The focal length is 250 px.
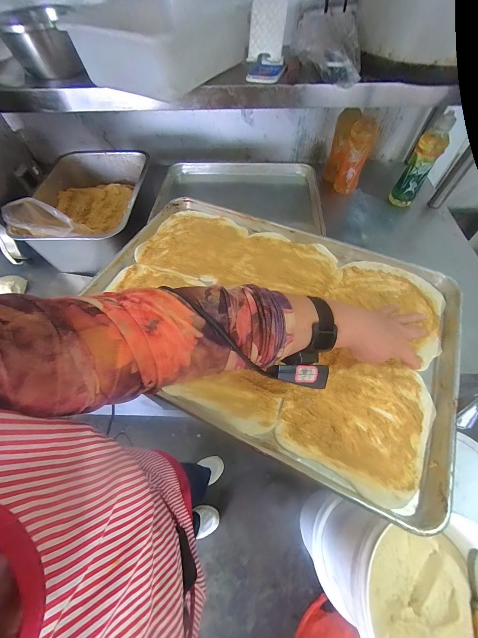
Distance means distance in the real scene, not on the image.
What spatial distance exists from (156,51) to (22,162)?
1.487 ft

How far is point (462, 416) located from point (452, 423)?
75.1 cm

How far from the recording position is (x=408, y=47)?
0.499 metres

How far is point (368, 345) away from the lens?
30.1 centimetres

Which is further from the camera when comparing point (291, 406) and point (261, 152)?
point (261, 152)

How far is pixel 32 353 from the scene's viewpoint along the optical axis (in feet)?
0.504

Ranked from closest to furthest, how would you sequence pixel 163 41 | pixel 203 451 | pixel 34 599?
pixel 34 599, pixel 163 41, pixel 203 451

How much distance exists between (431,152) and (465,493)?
40.07 inches

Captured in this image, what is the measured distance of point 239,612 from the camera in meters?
0.892

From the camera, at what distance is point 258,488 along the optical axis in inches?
41.29

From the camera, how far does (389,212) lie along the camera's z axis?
78.6 cm

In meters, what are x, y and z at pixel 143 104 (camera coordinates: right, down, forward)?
(-0.207, -0.464, 0.538)

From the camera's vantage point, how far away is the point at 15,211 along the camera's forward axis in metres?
0.496

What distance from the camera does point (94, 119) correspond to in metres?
0.765

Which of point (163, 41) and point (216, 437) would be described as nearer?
point (163, 41)

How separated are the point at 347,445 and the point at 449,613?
49.7 centimetres

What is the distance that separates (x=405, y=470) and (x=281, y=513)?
2.977 feet

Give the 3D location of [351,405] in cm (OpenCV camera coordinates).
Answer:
(16.1, 12.4, 35.7)

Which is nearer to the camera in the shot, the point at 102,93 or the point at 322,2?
the point at 102,93

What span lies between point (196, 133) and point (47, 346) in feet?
3.145

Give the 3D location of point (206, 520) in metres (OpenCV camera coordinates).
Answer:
(-0.127, 0.785, 0.972)

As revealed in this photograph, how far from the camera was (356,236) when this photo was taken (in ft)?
2.294

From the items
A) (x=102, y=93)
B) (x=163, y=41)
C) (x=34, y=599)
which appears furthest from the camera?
(x=102, y=93)
